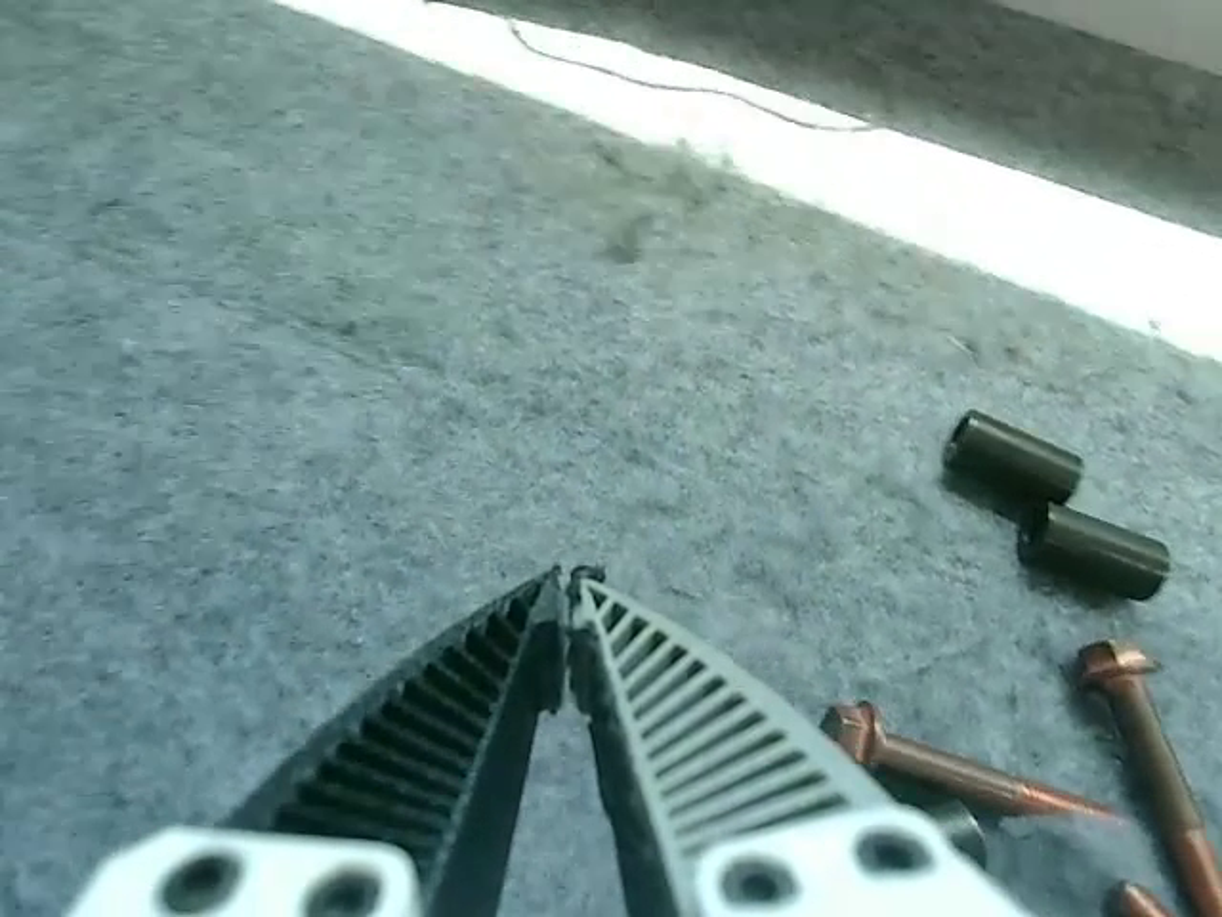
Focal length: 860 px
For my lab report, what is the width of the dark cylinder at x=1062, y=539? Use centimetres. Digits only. 1.7
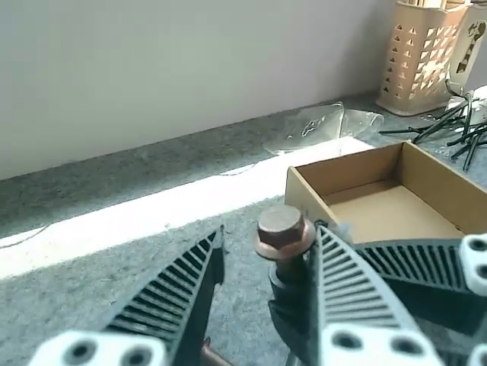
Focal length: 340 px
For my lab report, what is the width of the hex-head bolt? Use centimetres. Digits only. 1.9
